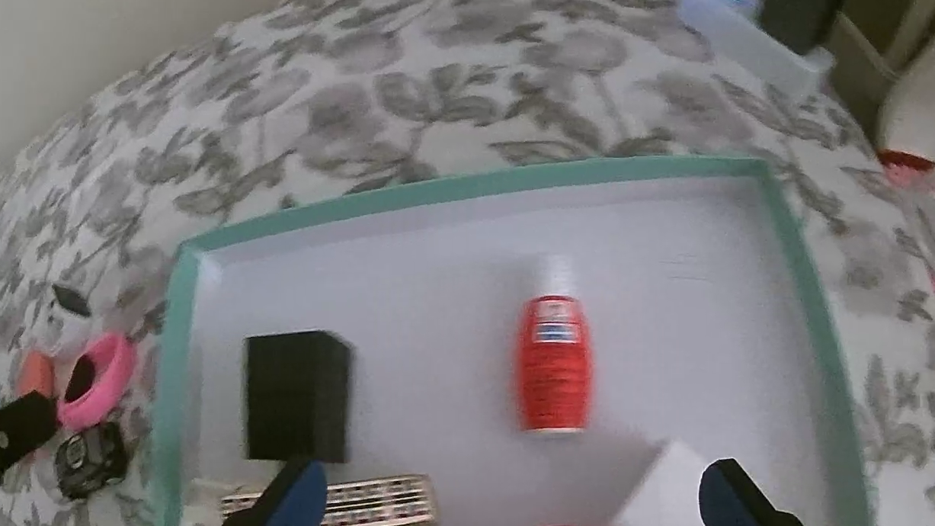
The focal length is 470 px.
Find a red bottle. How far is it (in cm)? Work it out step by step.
Position in the image: (552, 363)
Edge pixels: (515, 345), (590, 345)
Apparent size = 590 − 515 = 75 px
True size ≈ 2.8 cm
Depth = focal length × true size / apparent size = 470 × 2.8 / 75 = 17.5 cm
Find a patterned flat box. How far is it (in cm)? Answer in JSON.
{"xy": [379, 509], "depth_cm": 15.2}
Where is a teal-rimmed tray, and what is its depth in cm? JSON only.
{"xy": [174, 367], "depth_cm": 18.0}
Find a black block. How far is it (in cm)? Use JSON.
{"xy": [296, 393], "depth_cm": 16.4}
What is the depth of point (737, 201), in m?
0.206
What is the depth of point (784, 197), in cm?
17.8
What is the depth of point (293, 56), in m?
0.283
